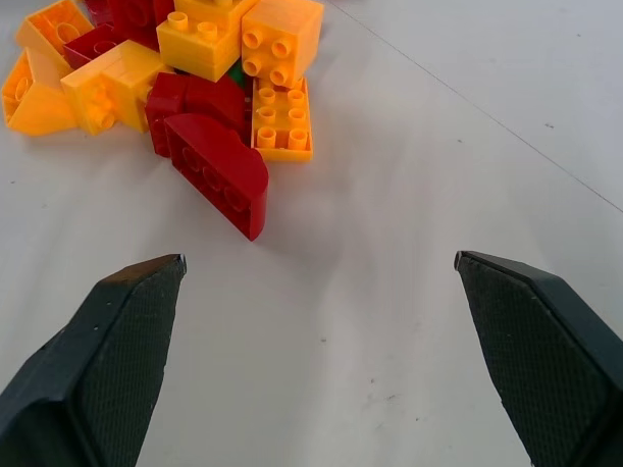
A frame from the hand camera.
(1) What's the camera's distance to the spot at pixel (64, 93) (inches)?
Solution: That's 6.9in.
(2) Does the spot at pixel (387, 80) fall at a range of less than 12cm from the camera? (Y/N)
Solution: N
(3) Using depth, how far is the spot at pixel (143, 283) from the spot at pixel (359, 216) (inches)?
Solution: It's about 4.8in.
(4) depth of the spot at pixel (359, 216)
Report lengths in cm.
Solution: About 18.5cm from the camera.
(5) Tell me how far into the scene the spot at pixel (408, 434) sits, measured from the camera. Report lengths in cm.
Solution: About 14.0cm from the camera.
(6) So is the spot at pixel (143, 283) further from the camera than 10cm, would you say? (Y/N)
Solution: N
